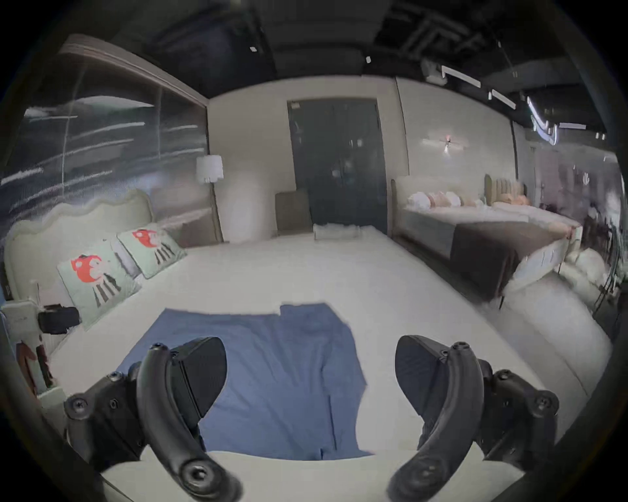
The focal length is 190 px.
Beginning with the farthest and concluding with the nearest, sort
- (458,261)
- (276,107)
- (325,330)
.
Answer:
(276,107)
(458,261)
(325,330)

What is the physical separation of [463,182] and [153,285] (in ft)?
14.027

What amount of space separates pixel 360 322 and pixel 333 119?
3.003 metres

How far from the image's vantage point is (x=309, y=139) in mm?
2528

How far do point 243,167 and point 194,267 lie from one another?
222.8 cm

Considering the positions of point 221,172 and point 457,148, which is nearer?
point 221,172

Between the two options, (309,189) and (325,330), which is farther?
(309,189)

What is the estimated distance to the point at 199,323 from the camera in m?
0.472

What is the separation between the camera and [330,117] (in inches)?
94.83

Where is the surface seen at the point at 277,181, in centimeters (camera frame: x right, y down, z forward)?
(-56.6, -109.2, 271.6)

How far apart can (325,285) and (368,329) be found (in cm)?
25.3

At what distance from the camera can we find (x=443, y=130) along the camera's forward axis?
2375 mm

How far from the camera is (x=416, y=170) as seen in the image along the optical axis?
2.649 m

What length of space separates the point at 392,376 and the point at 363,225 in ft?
9.493

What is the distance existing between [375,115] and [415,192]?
141.6 centimetres

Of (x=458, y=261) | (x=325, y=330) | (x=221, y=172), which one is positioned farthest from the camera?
(x=221, y=172)

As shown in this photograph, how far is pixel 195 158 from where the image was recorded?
2.159 meters

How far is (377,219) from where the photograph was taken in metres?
2.988

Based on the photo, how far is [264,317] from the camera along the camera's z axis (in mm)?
494

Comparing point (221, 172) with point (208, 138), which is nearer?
point (221, 172)

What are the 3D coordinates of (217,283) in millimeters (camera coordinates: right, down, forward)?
(-419, 138, 729)

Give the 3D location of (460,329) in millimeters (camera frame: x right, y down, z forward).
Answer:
(367, 196, 345)

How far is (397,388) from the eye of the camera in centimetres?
25.5
